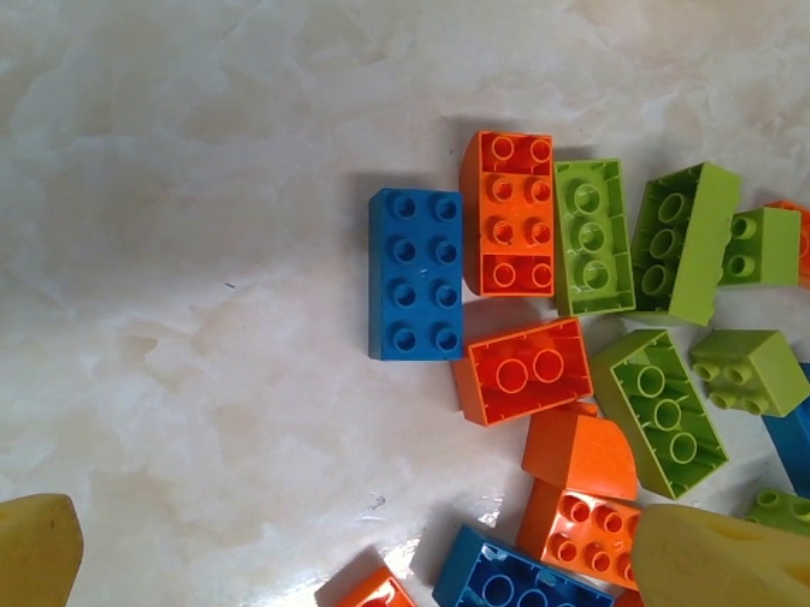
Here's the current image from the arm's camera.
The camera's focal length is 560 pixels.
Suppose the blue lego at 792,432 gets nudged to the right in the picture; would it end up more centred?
No

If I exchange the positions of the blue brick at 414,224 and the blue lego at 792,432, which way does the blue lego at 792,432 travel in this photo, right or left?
Left

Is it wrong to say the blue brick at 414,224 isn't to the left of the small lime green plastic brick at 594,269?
Yes

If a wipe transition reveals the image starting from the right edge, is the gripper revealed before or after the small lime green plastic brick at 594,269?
After

